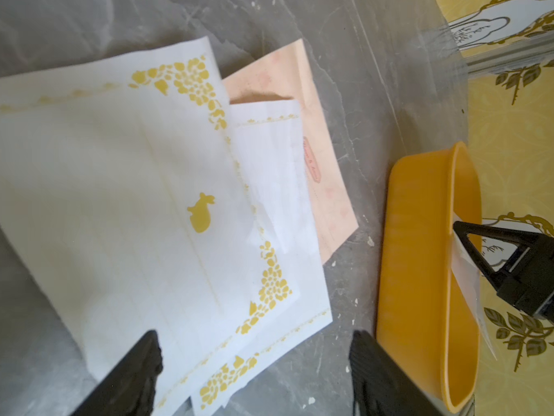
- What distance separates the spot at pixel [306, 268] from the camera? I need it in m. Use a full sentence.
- The distance from the camera to the spot at pixel [306, 268] is 0.184 meters.
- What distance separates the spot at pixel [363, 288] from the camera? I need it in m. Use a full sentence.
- The distance from the camera to the spot at pixel [363, 288] is 0.282 meters.
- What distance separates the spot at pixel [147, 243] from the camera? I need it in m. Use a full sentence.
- The distance from the camera to the spot at pixel [147, 243] is 0.120 meters.
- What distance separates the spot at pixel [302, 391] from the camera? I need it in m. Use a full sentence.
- The distance from the camera to the spot at pixel [302, 391] is 0.211 meters.
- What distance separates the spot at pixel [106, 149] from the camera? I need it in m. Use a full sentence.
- The distance from the camera to the spot at pixel [106, 149] is 0.106 meters.
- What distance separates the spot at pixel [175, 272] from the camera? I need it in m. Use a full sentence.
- The distance from the camera to the spot at pixel [175, 272] is 0.128 meters.
